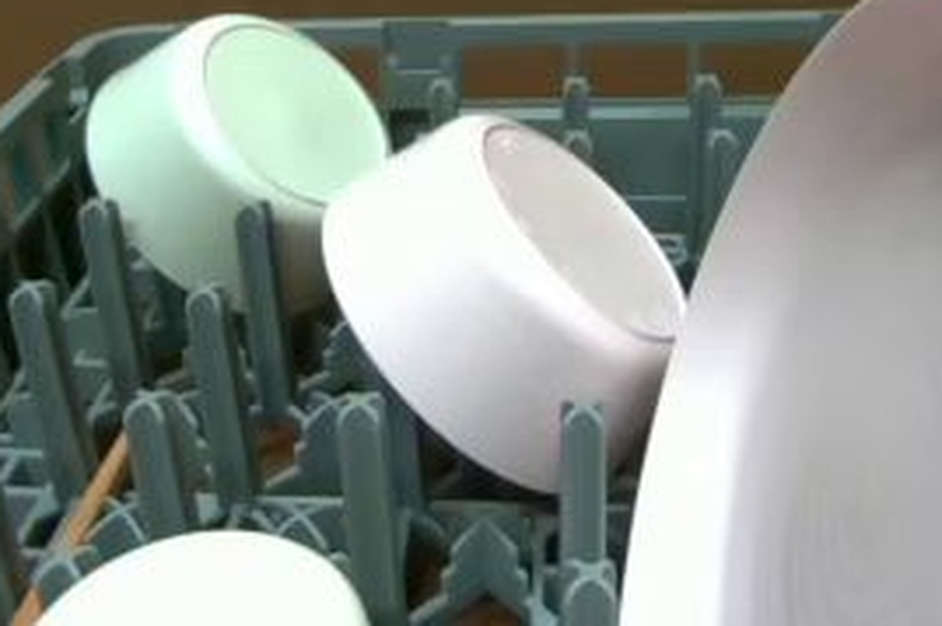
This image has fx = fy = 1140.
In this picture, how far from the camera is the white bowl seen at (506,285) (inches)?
The camera is 11.4 inches from the white bowl seen at (506,285).
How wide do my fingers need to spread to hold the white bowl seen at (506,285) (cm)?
10.1 centimetres, roughly.
